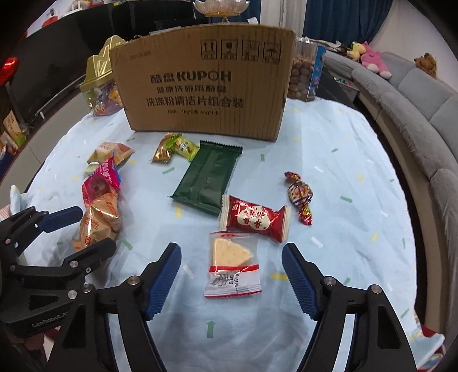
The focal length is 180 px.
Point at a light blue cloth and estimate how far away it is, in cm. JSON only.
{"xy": [358, 239], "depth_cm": 14.5}
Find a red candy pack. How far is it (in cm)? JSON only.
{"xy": [240, 215], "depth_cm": 14.7}
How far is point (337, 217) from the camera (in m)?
0.161
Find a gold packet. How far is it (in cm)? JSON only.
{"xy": [163, 155], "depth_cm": 20.4}
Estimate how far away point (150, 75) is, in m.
0.163
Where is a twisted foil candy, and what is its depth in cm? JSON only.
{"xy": [299, 191], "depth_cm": 16.2}
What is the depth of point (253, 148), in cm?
21.9
